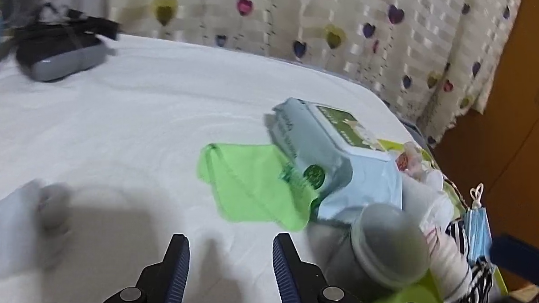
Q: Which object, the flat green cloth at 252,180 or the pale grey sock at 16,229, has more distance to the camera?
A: the flat green cloth
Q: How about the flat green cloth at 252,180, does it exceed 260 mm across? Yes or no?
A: no
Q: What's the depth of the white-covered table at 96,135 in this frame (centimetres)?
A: 25.6 cm
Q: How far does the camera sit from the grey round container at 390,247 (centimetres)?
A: 16.1 cm
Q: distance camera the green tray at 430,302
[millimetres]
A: 129 mm
